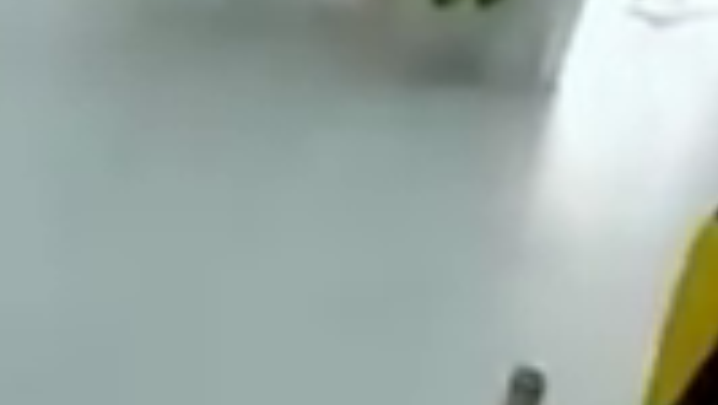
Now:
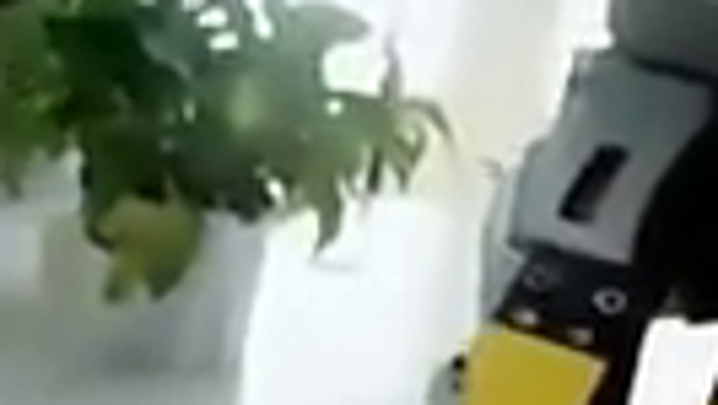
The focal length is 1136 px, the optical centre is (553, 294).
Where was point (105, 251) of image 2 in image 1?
out of view
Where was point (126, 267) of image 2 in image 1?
out of view
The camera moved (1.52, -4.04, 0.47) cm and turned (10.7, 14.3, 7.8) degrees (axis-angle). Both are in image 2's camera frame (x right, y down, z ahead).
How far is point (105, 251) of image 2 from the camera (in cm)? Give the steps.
In image 1: out of view, so can't triangulate
Depth by eye ≈ 79.3 cm
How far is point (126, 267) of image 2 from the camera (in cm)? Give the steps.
In image 1: out of view, so can't triangulate
Depth by eye ≈ 79.0 cm
